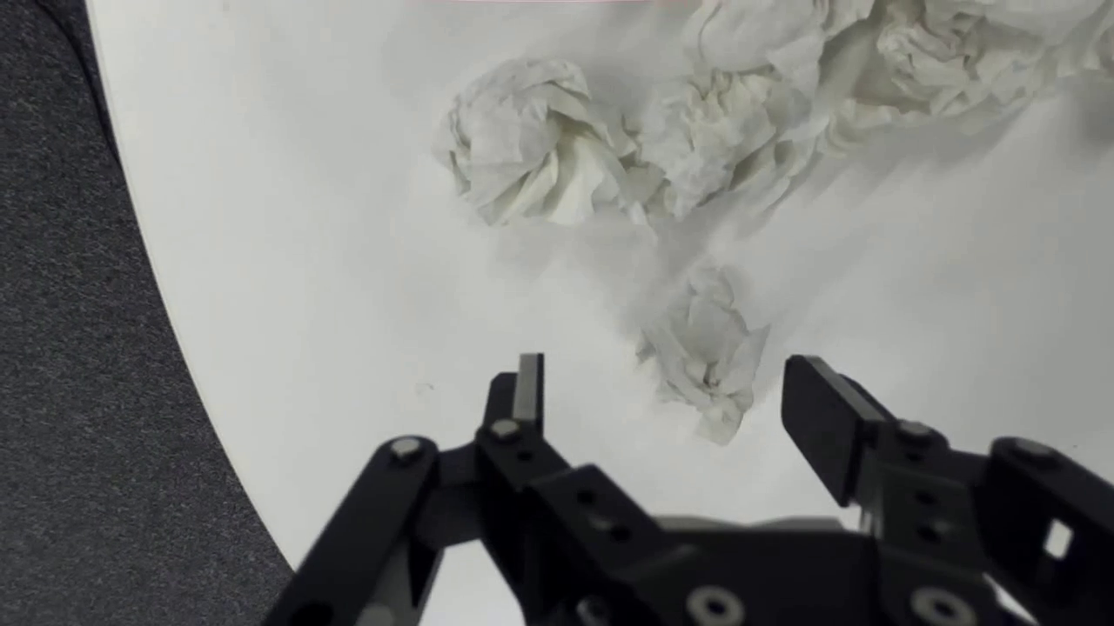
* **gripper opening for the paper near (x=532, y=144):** 55mm
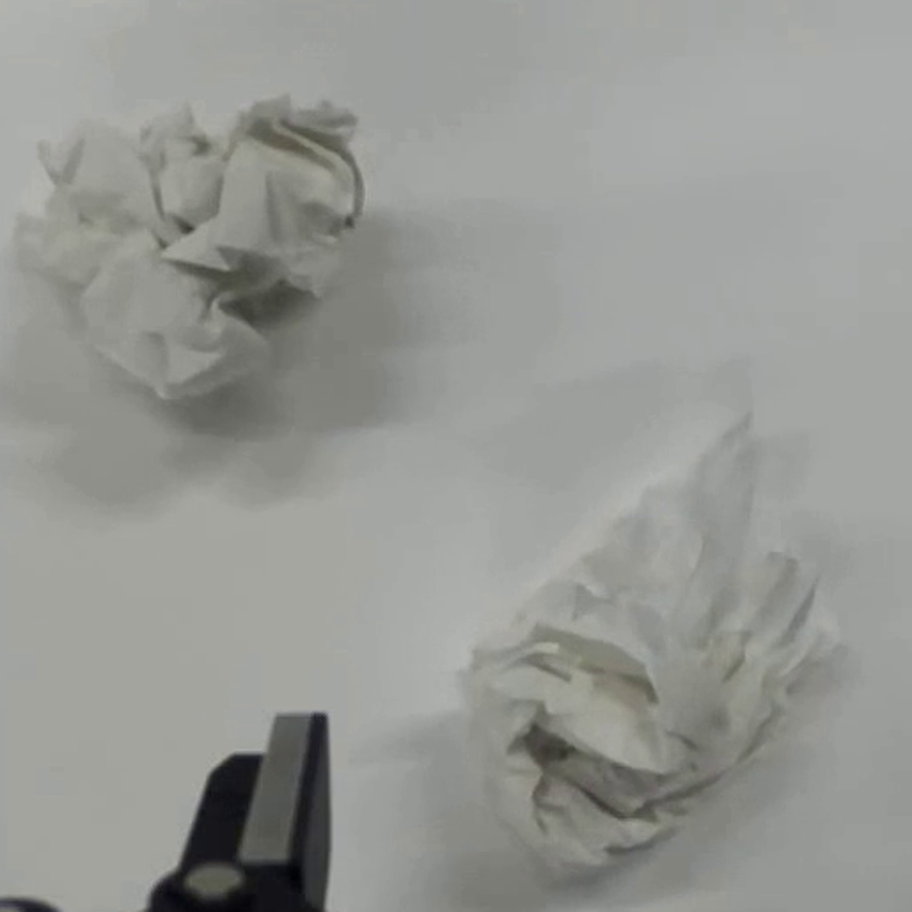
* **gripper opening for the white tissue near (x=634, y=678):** 43mm
